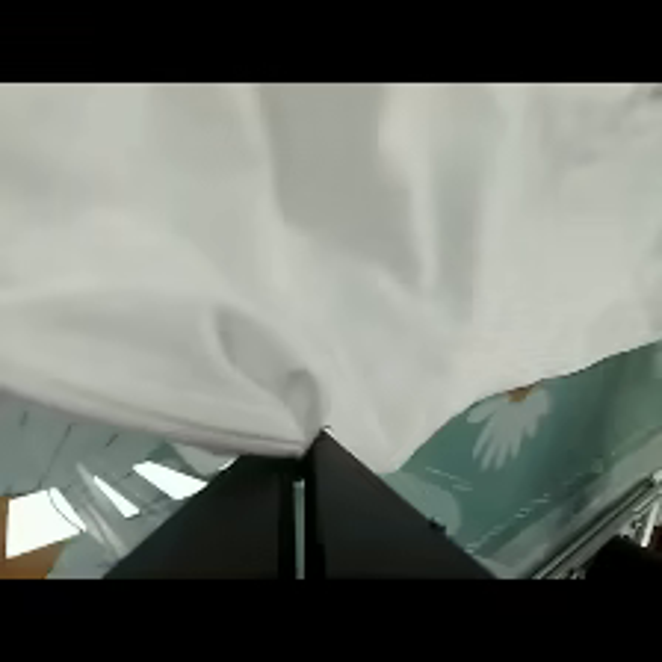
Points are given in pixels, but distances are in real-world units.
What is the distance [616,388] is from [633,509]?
19.0 cm

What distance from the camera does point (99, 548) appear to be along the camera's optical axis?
218 millimetres

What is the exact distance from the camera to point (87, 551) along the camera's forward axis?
0.706 feet

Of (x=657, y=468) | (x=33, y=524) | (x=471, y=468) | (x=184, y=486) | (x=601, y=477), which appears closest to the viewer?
(x=33, y=524)

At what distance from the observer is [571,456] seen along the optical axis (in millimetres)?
534

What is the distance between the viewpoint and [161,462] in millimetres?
225

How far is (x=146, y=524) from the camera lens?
9.04 inches

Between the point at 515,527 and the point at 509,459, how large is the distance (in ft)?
0.246

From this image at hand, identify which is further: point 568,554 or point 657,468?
point 657,468

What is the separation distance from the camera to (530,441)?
1.512 ft

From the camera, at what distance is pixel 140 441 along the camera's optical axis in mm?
216

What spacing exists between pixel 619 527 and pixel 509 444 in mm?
288

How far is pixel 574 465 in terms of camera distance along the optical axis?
1.797 feet

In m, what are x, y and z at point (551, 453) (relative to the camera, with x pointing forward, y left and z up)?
(0.499, -0.171, -0.078)

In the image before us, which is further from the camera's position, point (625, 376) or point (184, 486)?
point (625, 376)

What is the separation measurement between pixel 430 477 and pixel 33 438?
0.759 ft

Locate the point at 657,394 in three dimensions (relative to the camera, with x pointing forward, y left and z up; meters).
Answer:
(0.664, -0.327, -0.049)

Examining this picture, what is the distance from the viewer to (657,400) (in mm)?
672

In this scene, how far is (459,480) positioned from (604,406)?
0.215 metres

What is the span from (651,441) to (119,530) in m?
0.633

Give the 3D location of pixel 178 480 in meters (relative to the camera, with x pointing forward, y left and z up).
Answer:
(0.233, 0.043, -0.045)

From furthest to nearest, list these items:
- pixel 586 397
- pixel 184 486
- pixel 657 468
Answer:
pixel 657 468 > pixel 586 397 > pixel 184 486

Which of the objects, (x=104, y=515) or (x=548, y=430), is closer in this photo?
(x=104, y=515)
